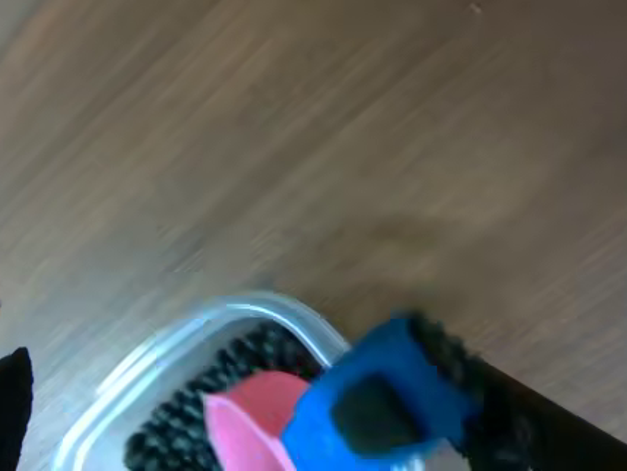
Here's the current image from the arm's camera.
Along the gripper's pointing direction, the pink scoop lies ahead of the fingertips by 2.3 in.
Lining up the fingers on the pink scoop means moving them 0.0 in to the right and 3.0 in down.
